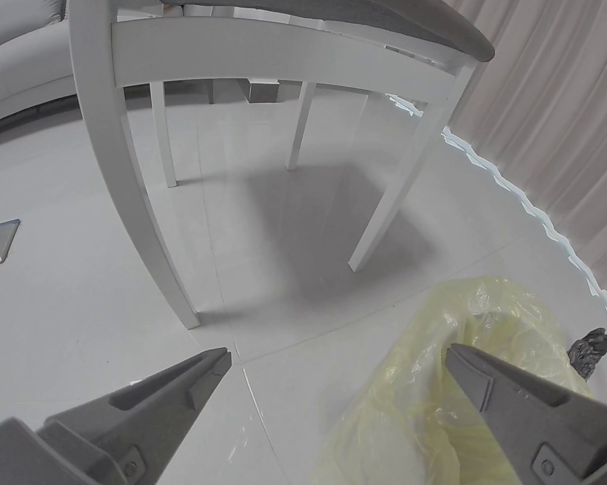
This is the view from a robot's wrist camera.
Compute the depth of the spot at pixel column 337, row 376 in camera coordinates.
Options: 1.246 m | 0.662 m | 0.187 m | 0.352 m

0.352 m

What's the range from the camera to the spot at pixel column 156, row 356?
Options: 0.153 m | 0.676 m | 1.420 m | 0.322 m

0.322 m

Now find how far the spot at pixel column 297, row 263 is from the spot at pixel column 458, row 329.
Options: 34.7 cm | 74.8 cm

34.7 cm

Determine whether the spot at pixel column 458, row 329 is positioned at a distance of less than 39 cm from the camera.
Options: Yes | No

Yes

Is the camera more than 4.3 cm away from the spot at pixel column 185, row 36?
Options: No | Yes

Yes

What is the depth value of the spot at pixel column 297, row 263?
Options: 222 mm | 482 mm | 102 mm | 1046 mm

482 mm

